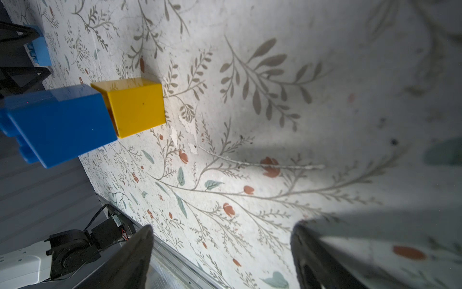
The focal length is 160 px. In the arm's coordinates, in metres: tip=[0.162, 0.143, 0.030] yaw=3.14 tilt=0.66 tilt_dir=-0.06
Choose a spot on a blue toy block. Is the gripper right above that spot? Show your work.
Blue toy block: at (58, 121)
Going straight down, the gripper lands at: (247, 206)
Offset right in the image ~ -0.085 m
Offset up in the image ~ 0.057 m
Image right, in the arm's axes = (cos(yaw), sin(yaw)) = (cos(3.14), sin(3.14)) = (-1.000, 0.002)
Image up, in the arm's axes = (-sin(yaw), cos(yaw)) = (-0.002, -1.000)
Move = offset right * image right + offset up * image up = -0.085 * (-1.000, 0.002) + 0.057 * (-0.002, -1.000) = (0.085, -0.057) m
Goal = tip + move = (0.162, 0.143) + (0.085, -0.057) = (0.247, 0.086) m
Distance to move = sqrt(0.085**2 + (-0.057)**2) = 0.102 m
Lined up (within 0.02 m)? 0.102 >= 0.02, so no
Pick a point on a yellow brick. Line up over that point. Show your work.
Yellow brick: at (133, 97)
Going straight down, the gripper lands at: (247, 206)
Offset right in the image ~ -0.083 m
Offset up in the image ~ 0.064 m
Image right, in the arm's axes = (cos(yaw), sin(yaw)) = (cos(3.14), sin(3.14)) = (-1.000, 0.002)
Image up, in the arm's axes = (-sin(yaw), cos(yaw)) = (-0.002, -1.000)
Move = offset right * image right + offset up * image up = -0.083 * (-1.000, 0.002) + 0.064 * (-0.002, -1.000) = (0.083, -0.064) m
Goal = tip + move = (0.162, 0.143) + (0.083, -0.064) = (0.245, 0.079) m
Distance to move = sqrt(0.083**2 + (-0.064)**2) = 0.105 m
Lined up before the move (within 0.02 m)? 0.105 >= 0.02, so no
